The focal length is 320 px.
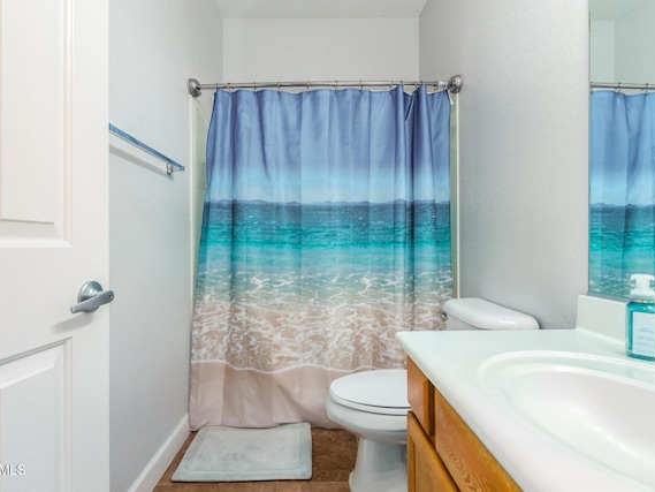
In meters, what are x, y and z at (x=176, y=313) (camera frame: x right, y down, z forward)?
(-0.74, 0.33, 1.53)

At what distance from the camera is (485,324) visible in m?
1.13

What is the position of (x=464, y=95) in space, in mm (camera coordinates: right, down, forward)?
(677, -751, 1634)

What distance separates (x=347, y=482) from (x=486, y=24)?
2.02 m

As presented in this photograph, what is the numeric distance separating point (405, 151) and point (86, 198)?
145cm

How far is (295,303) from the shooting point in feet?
5.63

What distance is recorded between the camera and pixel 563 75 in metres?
0.99

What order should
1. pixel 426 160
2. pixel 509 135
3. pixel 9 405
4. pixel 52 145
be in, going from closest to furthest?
1. pixel 9 405
2. pixel 52 145
3. pixel 509 135
4. pixel 426 160

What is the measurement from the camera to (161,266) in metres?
1.37

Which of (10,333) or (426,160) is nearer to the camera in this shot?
(10,333)

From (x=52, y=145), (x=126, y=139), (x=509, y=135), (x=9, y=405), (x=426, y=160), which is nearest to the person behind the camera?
(x=9, y=405)

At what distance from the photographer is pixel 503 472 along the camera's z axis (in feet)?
1.38

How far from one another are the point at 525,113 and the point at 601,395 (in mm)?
934

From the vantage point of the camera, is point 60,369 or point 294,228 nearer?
point 60,369

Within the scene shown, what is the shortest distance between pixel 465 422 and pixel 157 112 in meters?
1.49

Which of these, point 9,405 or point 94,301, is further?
point 94,301

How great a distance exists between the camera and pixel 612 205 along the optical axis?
0.84 m

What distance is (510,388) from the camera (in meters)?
0.59

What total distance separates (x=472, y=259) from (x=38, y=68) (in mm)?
1631

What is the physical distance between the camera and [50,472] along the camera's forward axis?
1.82 feet

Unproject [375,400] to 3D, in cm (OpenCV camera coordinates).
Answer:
(17, 54, 114)

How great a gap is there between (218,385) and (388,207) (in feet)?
4.31

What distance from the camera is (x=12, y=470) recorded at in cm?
49
